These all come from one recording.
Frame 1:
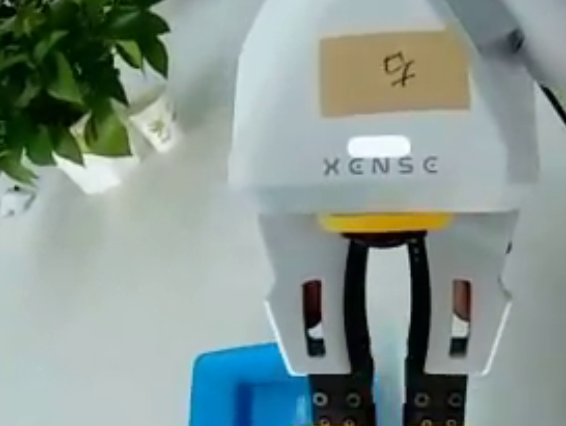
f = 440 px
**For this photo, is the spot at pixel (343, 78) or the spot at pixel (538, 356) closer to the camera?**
spot at pixel (343, 78)

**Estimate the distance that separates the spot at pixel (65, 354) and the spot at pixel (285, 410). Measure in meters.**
0.300

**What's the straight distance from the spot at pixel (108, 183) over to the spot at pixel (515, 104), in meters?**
0.651

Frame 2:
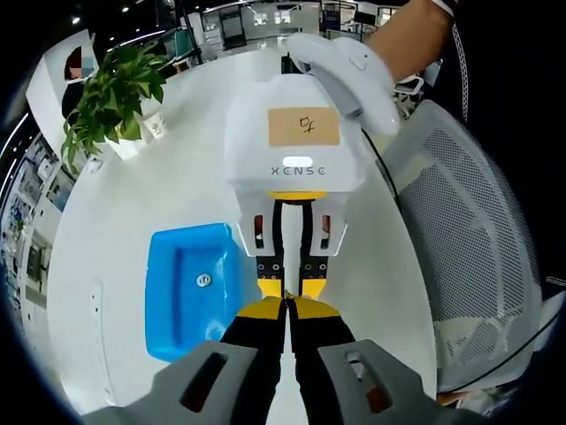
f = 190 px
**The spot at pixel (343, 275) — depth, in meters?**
0.221

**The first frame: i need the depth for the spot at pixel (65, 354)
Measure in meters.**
0.456

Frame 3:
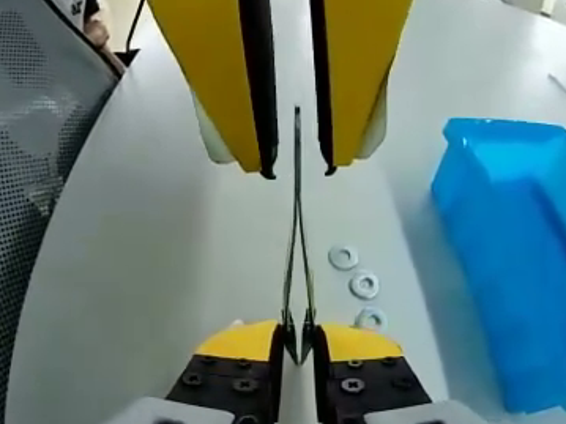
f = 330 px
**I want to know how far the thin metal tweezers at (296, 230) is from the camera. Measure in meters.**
0.184

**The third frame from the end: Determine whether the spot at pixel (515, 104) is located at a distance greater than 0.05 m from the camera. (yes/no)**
yes

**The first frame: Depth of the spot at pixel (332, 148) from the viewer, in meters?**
0.073

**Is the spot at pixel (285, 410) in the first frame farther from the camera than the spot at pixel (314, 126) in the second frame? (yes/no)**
yes

